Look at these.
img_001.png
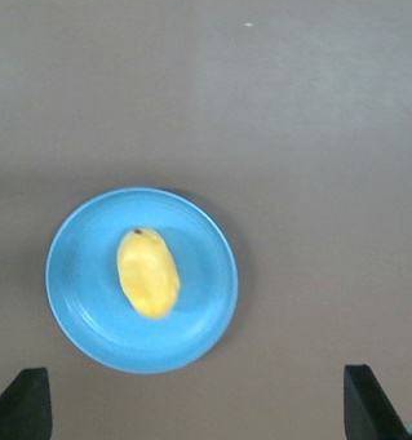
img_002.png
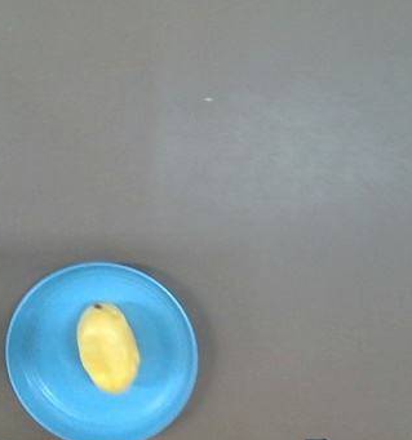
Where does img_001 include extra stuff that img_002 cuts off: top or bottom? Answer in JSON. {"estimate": "bottom"}
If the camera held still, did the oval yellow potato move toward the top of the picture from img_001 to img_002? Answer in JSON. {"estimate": "no"}
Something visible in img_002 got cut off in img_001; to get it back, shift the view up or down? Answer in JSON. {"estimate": "up"}
